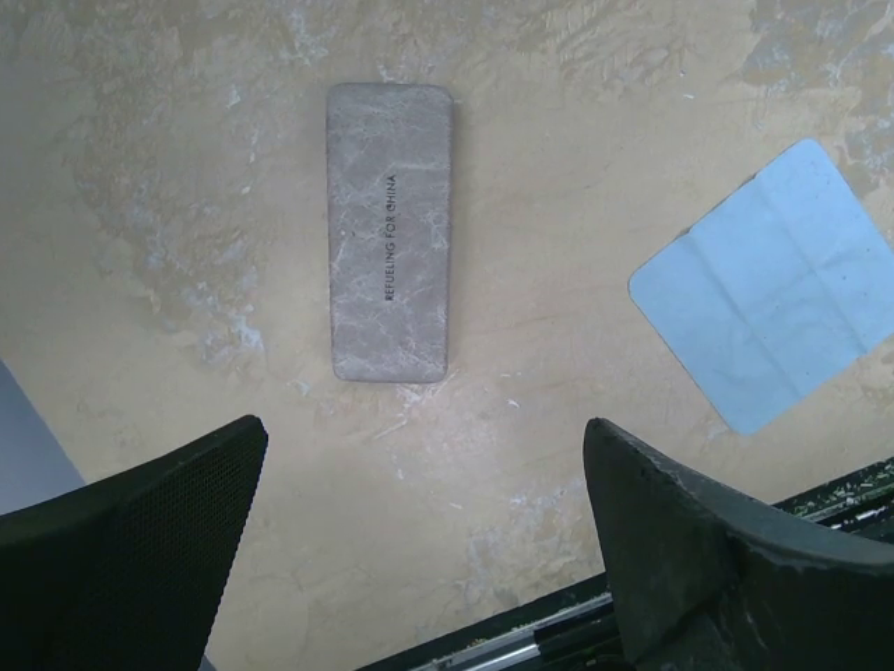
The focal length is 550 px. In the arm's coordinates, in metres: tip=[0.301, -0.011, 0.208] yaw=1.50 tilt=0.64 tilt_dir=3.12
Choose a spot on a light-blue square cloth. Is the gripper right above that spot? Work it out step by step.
Light-blue square cloth: pixel (764, 299)
Going straight down, the gripper lands at: (445, 331)
Offset right in the picture ~ 0.197 m
Offset up in the picture ~ 0.016 m
Picture right, in the arm's axes = (cos(yaw), sin(yaw)) = (cos(1.50), sin(1.50)) = (0.071, 0.997)
Picture up, in the arm's axes = (-sin(yaw), cos(yaw)) = (-0.997, 0.071)
Move = offset right * picture right + offset up * picture up = 0.197 * (0.071, 0.997) + 0.016 * (-0.997, 0.071) = (-0.002, 0.198) m
Target = tip + move = (0.301, -0.011) + (-0.002, 0.198) = (0.299, 0.187) m
Length of the move = sqrt((-0.002)**2 + 0.198**2) = 0.198 m
Lined up (within 0.02 m)? 0.198 >= 0.02, so no
